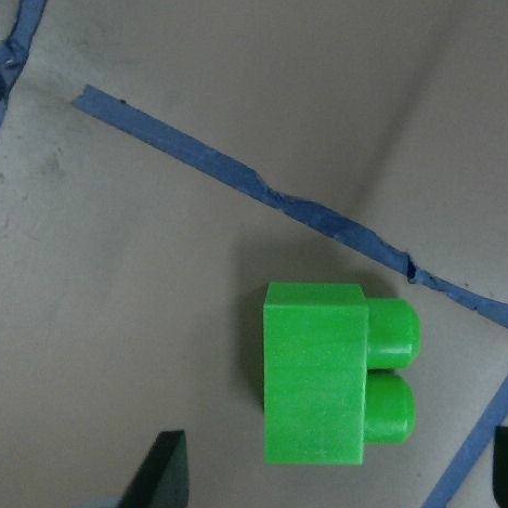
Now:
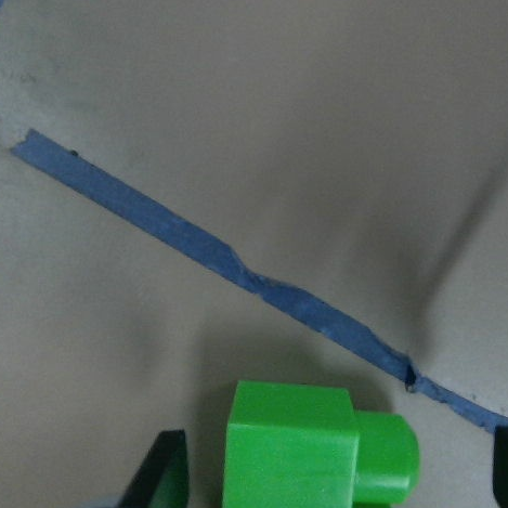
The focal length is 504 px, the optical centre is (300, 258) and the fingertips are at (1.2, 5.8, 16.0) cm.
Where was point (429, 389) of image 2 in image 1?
[427, 280]
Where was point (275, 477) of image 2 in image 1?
[304, 346]
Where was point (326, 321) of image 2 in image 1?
[338, 228]
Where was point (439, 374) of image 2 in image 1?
[435, 267]
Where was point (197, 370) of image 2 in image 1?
[235, 276]
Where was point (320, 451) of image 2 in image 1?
[338, 324]
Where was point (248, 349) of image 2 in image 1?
[275, 255]
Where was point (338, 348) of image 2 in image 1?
[349, 250]
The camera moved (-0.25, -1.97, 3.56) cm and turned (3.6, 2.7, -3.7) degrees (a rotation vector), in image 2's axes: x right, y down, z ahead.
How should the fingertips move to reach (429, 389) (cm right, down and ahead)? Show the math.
Match in image 1: (427, 280)
Lens distortion: small
With the camera's turn undone = (427, 280) rotated by (-3.6, -2.7, 3.7) degrees = (400, 319)
Parallax in y = 319 - 389 = -70 px
Pixels from centre = 319 - 258 = 61 px
Depth = (focal length * move down - pixels from centre * move ahead) / parallax = (504 * (-1.97) - 61 * 3.56) / (-70) = (-992.88 - 217.16) / (-70) = -1210.04 / (-70) = 17.3 cm
Right of the camera = (x - centre x) * depth / focal length = (429 - 300) * 17.3 / 504 = 4.4 cm
Down from the camera = (y - centre y) * depth / focal length = (389 - 258) * 17.3 / 504 = 4.5 cm
Offset = (right, down, depth) - fingertips = (4.4, 4.5, 17.3) - (1.2, 5.8, 16.0) = (3.2, -1.3, 1.3) cm
Between the fingers? maybe
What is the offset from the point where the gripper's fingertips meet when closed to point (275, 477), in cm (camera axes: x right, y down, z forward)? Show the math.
Match in image 1: (304, 346)
Lens distortion: small
With the camera's turn undone = (304, 346) rotated by (-3.6, -2.7, 3.7) degrees = (273, 378)
Parallax in y = 378 - 477 = -99 px
Pixels from centre = 378 - 258 = 120 px
Depth = (focal length * move down - pixels from centre * move ahead) / parallax = (504 * (-1.97) - 120 * 3.56) / (-99) = (-992.88 - 427.2) / (-99) = -1420.08 / (-99) = 14.3 cm
Right of the camera = (x - centre x) * depth / focal length = (275 - 300) * 14.3 / 504 = -0.7 cm
Down from the camera = (y - centre y) * depth / focal length = (477 - 258) * 14.3 / 504 = 6.2 cm
Offset = (right, down, depth) - fingertips = (-0.7, 6.2, 14.3) - (1.2, 5.8, 16.0) = (-1.9, 0.4, -1.7) cm
Between the fingers? yes
